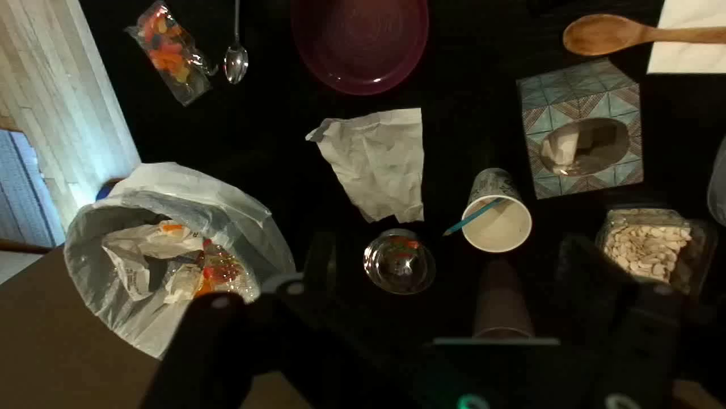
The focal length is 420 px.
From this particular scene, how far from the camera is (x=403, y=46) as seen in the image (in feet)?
1.841

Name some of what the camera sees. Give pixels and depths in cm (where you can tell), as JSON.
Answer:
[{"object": "crumpled sheet", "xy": [382, 165], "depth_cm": 64.8}, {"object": "metal spoon", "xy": [235, 63], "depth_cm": 61.5}, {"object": "pencil", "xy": [475, 216], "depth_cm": 55.2}, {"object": "cup", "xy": [492, 182], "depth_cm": 56.9}, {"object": "clear tub", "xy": [695, 263]}, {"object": "small round bowl", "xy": [391, 271], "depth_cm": 71.1}]

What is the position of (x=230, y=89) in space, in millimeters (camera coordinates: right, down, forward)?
(-214, -184, 657)

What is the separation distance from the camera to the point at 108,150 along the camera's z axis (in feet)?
5.885

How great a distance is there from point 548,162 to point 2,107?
2285 millimetres

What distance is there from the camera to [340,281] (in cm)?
81.1

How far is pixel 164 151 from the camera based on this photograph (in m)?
0.749

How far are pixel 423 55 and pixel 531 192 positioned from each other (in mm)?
259

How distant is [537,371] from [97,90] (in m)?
1.985

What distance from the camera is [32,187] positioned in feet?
6.720

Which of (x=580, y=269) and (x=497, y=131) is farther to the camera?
(x=497, y=131)

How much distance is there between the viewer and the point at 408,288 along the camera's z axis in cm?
70.4

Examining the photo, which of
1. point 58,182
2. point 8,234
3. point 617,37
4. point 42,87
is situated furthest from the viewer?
point 8,234

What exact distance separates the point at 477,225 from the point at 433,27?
27.7 cm

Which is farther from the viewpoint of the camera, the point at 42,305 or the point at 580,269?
the point at 42,305

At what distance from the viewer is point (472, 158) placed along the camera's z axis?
0.622m

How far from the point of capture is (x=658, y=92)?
0.523m

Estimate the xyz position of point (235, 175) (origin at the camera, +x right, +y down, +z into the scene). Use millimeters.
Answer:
(-233, -55, 739)
